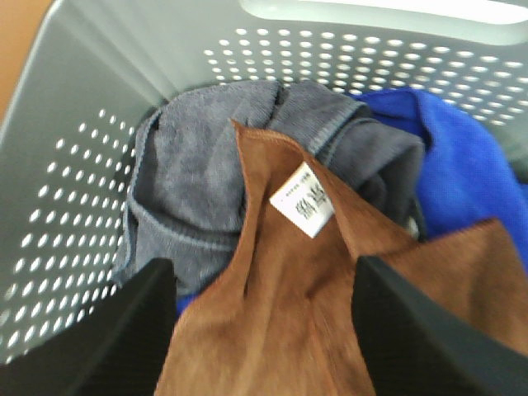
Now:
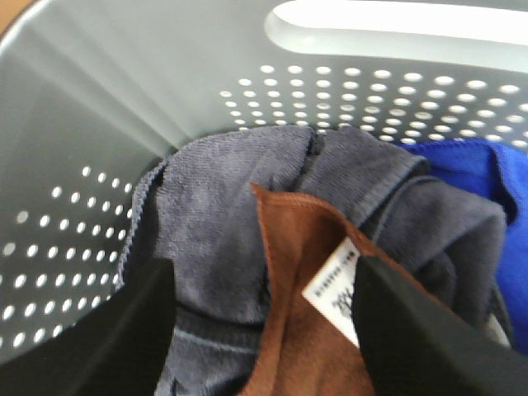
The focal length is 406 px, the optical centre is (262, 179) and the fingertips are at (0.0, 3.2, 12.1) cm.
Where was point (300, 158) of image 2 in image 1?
[269, 106]
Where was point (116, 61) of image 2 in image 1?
[125, 25]
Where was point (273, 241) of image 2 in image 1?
[248, 164]
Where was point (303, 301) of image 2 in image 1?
[271, 210]
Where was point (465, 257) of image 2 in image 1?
[393, 177]
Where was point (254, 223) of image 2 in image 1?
[234, 157]
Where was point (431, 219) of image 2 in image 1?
[368, 150]
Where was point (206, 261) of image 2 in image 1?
[197, 187]
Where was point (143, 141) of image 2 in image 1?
[142, 93]
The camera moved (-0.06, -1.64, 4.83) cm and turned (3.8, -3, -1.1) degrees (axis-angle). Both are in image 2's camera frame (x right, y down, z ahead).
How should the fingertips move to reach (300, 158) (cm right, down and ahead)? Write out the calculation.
In image 1: (269, 106)
Lens distortion: small
With the camera's turn undone = (269, 106) rotated by (-3.8, 3, 1.1) degrees = (291, 134)
Disparity in y = 134 - 158 = -24 px
Pixels from centre = 134 - 179 = -45 px
Depth = (focal length · move down - pixels from centre · move ahead) / disparity = (406 · (-1.64) - (-45) · 4.83) / (-24) = (-665.84 - (-217.35)) / (-24) = -448.49 / (-24) = 18.7 cm
Right of the camera = (x - centre x) · depth / focal length = (300 - 262) · 18.7 / 406 = 1.8 cm
Down from the camera = (y - centre y) · depth / focal length = (158 - 179) · 18.7 / 406 = -1.0 cm
From the fingertips = (right, down, depth) - fingertips = (1.8, -1.0, 18.7) - (0.0, 3.2, 12.1) = (1.8, -4.2, 6.6) cm
Between the fingers? no
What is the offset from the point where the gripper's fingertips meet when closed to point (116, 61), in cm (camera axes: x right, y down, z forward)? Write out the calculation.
In image 1: (125, 25)
Lens distortion: small
With the camera's turn undone = (125, 25) rotated by (-3.8, 3, 1.1) degrees = (154, 55)
Disparity in x = 154 - 116 = 38 px
Pixels from centre = 154 - 262 = -108 px
Depth = (focal length · move right - pixels from centre · move ahead) / disparity = (406 · (-0.06) - (-108) · 4.83) / 38 = (-24.36 - (-521.64)) / 38 = 497.28 / 38 = 13.1 cm
Right of the camera = (x - centre x) · depth / focal length = (116 - 262) · 13.1 / 406 = -4.7 cm
Down from the camera = (y - centre y) · depth / focal length = (61 - 179) · 13.1 / 406 = -3.8 cm
From the fingertips = (right, down, depth) - fingertips = (-4.7, -3.8, 13.1) - (0.0, 3.2, 12.1) = (-4.7, -7.0, 1.0) cm
Between the fingers? no
